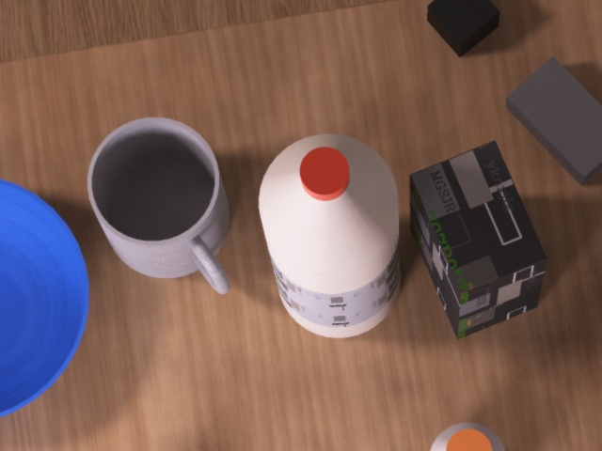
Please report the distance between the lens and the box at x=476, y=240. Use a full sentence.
The box at x=476, y=240 lies at roughly 5.9 feet from the camera.
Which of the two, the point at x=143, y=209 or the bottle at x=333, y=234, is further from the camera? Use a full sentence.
In this photo, of the point at x=143, y=209 and the bottle at x=333, y=234, the more distant one is the point at x=143, y=209.
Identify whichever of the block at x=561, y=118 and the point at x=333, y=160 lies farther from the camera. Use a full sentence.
Checking the block at x=561, y=118 against the point at x=333, y=160, the farther from the camera turns out to be the block at x=561, y=118.
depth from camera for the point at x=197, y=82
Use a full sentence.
From the look of it, the point at x=197, y=82 is 6.6 feet from the camera.
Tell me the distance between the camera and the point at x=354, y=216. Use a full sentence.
The camera sees the point at x=354, y=216 at a depth of 5.6 feet.
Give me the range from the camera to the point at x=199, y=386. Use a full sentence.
The distance between the lens and the point at x=199, y=386 is 6.4 feet.
